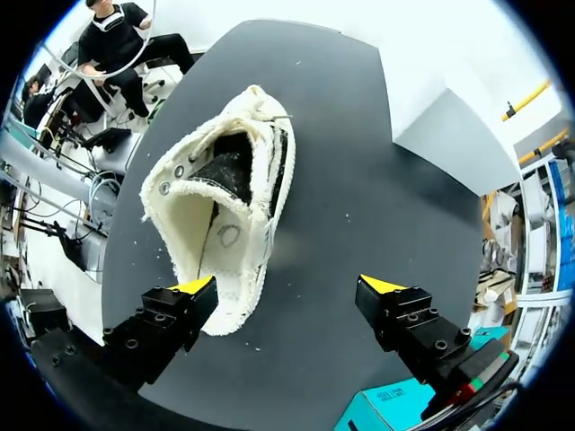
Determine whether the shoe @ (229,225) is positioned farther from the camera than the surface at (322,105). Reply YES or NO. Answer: NO
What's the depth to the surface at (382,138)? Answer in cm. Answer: 25.4 cm
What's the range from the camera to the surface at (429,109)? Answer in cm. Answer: 16.5 cm
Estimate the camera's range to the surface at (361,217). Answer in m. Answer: 0.222 m
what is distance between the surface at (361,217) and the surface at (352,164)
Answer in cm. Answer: 7.1 cm
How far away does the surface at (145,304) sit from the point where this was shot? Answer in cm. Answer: 6.1 cm
